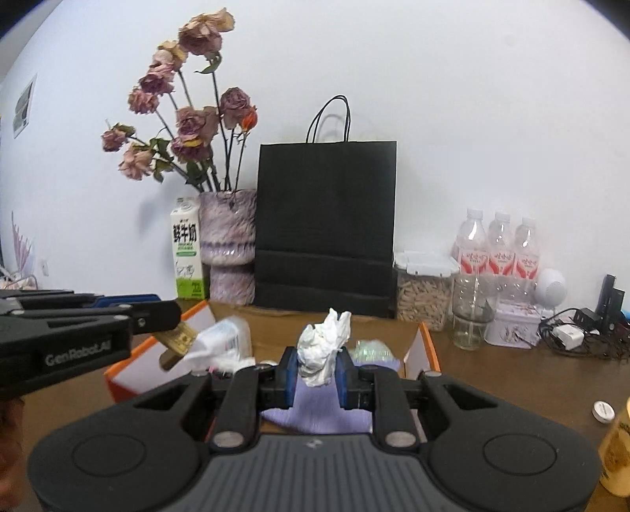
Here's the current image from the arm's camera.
the tissue pack at pixel x=225, y=339 range from camera:
13.9 inches.
sensor-to-milk carton at pixel x=187, y=252 distance:
24.0 inches.
the black paper bag at pixel x=327, y=229 distance from lens:
19.6 inches.
